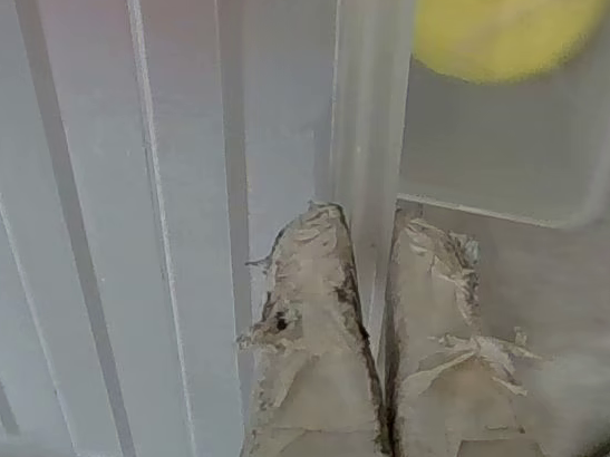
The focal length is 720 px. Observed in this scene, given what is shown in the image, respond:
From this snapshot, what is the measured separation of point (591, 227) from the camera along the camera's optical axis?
10.89 inches

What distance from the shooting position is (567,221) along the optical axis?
278mm

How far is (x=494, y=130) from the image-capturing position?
0.268m

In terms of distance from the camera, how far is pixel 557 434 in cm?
33.6

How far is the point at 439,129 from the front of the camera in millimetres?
275

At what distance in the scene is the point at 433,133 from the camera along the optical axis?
27.6cm

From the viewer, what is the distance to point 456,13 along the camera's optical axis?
197mm

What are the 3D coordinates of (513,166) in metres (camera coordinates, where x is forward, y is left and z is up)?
(0.274, -0.078, 0.023)

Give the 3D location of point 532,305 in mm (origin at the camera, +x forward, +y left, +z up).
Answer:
(303, -96, -33)

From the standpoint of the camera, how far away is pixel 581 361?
310mm

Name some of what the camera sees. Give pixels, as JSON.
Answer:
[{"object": "clear box", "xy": [536, 174]}]

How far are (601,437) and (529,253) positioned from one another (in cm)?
10.6

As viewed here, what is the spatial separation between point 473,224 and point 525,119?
49 millimetres
